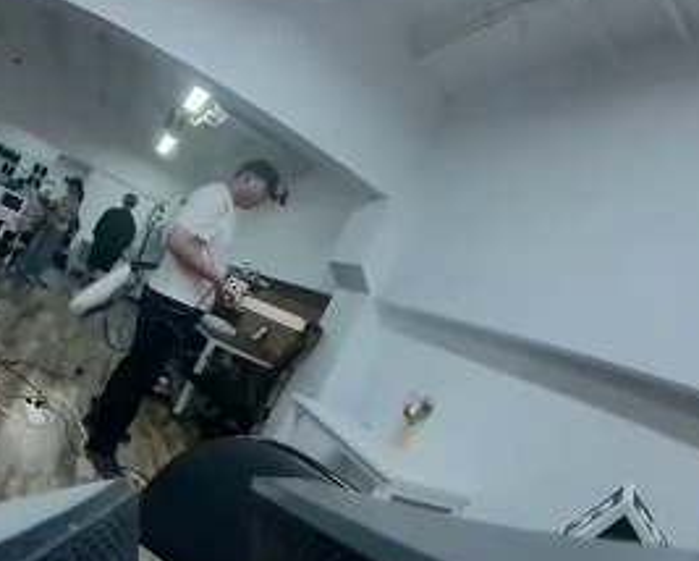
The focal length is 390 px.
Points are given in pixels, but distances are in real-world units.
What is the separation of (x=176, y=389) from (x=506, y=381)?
258.8 cm

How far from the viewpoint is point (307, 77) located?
2496 mm

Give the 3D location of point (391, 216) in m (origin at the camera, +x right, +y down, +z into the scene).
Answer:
(0.301, -0.447, 2.898)

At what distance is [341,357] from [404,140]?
1.628m

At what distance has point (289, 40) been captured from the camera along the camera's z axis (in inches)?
94.73

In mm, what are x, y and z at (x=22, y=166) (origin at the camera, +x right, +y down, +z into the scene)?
(-4115, -1605, 3843)

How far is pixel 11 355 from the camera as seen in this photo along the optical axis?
77.65 inches

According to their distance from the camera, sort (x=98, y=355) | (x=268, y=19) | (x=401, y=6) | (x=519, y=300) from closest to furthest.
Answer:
(x=519, y=300) → (x=268, y=19) → (x=401, y=6) → (x=98, y=355)

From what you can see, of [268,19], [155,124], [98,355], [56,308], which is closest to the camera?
[268,19]

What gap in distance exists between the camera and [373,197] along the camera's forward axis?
2.996 metres

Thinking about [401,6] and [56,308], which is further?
[56,308]

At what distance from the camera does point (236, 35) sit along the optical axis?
2.197 m

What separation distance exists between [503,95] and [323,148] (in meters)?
1.305

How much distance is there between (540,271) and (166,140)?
4.345m

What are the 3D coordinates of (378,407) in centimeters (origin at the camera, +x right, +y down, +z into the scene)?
(20.1, 77.3, 247.0)

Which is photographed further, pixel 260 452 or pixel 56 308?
pixel 56 308

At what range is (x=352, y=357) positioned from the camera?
2.723 m

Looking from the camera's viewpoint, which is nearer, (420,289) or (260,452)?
(260,452)

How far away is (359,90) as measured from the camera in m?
2.738

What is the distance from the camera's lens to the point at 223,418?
2795mm

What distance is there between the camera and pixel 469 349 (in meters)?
2.249

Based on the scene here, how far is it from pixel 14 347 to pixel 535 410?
126.98 inches

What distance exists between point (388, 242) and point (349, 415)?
1206 mm
